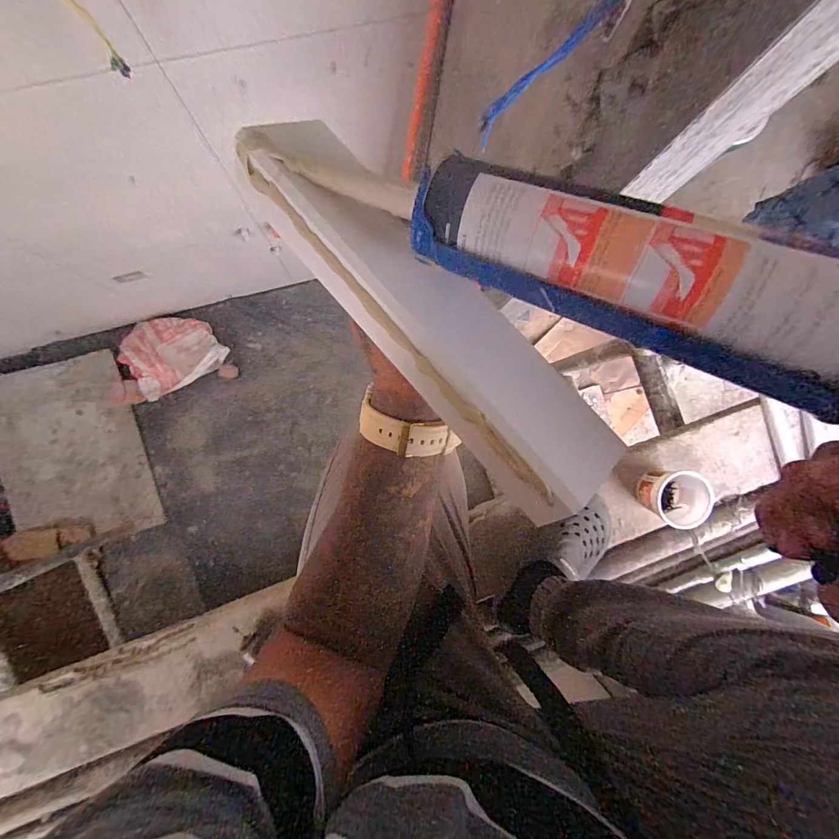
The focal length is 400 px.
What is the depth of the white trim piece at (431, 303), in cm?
22.5
